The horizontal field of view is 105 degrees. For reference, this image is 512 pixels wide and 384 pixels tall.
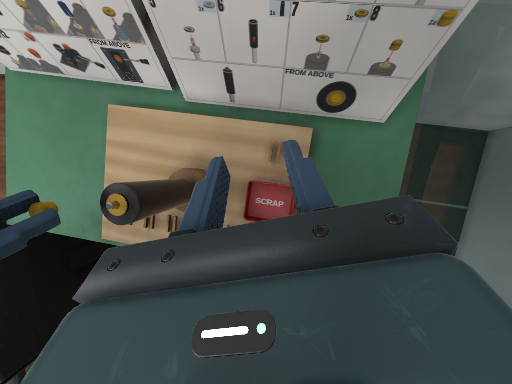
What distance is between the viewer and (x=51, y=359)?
0.05 meters

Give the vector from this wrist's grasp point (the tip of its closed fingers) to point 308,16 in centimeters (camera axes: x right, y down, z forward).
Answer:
(7.1, -21.0, 11.2)

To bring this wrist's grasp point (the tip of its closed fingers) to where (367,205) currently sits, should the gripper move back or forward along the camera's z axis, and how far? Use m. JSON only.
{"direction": "back", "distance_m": 0.089}

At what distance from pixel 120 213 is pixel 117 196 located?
19mm

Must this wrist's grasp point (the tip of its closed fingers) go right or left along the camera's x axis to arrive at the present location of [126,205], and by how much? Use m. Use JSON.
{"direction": "left", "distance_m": 0.144}

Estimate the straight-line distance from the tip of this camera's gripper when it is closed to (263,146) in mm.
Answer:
275

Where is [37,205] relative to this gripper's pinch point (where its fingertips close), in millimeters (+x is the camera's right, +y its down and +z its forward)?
(-210, 37, 39)

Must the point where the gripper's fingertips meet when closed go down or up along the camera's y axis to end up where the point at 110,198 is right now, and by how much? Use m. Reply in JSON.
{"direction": "down", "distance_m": 0.032}

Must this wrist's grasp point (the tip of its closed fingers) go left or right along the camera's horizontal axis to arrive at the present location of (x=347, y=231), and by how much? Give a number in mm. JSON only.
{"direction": "right", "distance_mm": 27}

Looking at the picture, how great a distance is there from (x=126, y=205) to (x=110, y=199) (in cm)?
2.0

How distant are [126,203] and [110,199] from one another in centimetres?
2.0

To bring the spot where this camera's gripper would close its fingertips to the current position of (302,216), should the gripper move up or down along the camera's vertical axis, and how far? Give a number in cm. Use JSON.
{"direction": "down", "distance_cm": 3.2}

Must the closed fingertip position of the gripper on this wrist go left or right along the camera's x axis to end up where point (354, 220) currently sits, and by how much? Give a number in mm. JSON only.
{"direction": "right", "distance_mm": 30}

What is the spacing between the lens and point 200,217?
0.321ft

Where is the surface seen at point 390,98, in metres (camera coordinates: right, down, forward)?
(0.237, -0.165, 0.347)

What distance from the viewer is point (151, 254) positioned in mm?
69

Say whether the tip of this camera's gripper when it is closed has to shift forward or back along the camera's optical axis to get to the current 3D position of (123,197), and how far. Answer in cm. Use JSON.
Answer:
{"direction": "forward", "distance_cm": 6.9}

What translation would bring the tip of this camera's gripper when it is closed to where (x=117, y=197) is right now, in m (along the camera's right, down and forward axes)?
(-0.155, 0.031, 0.070)

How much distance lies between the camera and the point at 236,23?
0.28 meters

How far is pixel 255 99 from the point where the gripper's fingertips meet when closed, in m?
0.30
